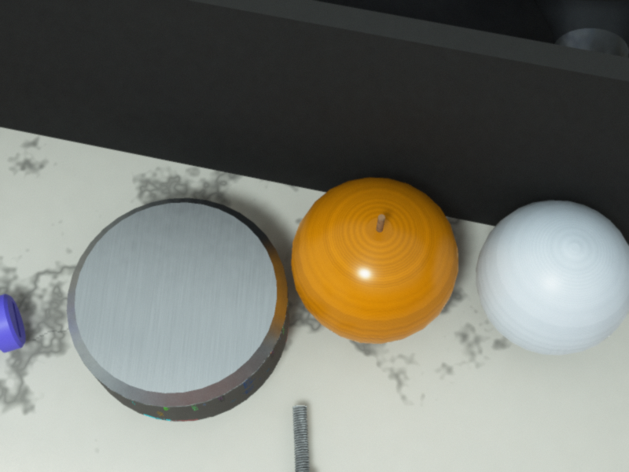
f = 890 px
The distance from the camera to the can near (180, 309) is 33.7 centimetres.
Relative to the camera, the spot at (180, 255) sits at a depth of 34.5 centimetres.
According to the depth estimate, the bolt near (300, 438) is 34.5 centimetres from the camera.
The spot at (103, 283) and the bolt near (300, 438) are 9.7 centimetres apart.
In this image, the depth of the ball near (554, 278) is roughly 31.8 centimetres.
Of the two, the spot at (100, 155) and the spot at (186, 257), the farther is the spot at (100, 155).
